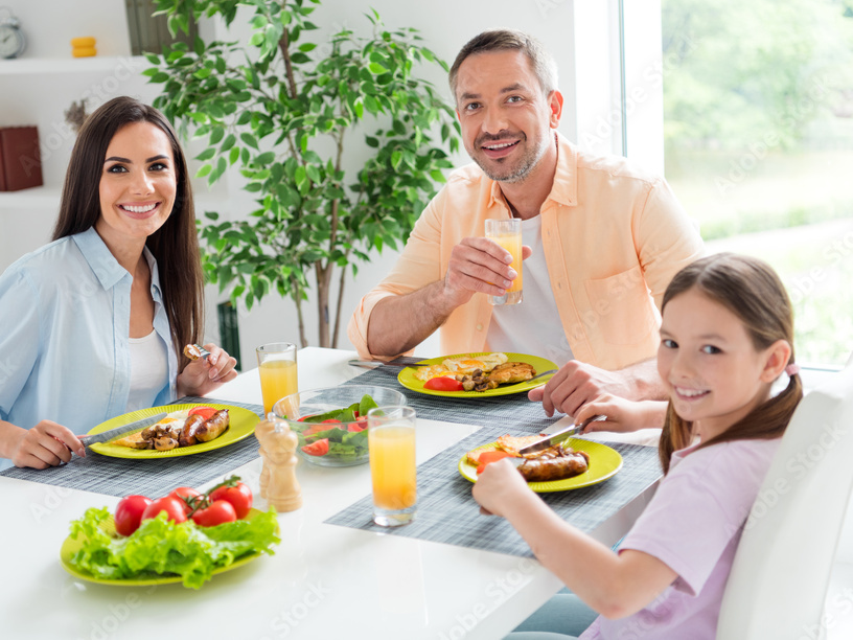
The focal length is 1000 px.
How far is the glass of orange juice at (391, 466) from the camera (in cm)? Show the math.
Endpoints: (391, 405), (393, 525)
Actual size ≈ 15.9 cm
Apparent size = √((393 - 391)² + (525 - 405)²) = 120 px
Depth = focal length × actual size / apparent size = 1000 × 15.9 / 120 = 132.5 cm
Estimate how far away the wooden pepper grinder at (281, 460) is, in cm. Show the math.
Endpoints: (278, 420), (284, 512)
Actual size ≈ 12.8 cm
Apparent size = √((284 - 278)² + (512 - 420)²) = 92 px
Depth = focal length × actual size / apparent size = 1000 × 12.8 / 92 = 139.1 cm
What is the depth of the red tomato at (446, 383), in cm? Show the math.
Endpoints: (423, 385), (462, 385)
Actual size ≈ 7.3 cm
Apparent size = 462 - 423 = 39 px
Depth = focal length × actual size / apparent size = 1000 × 7.3 / 39 = 187.2 cm
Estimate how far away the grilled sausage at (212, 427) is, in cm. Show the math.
Endpoints: (197, 440), (228, 416)
Actual size ≈ 6.6 cm
Apparent size = √((228 - 197)² + (440 - 416)²) = 39 px
Depth = focal length × actual size / apparent size = 1000 × 6.6 / 39 = 169.2 cm
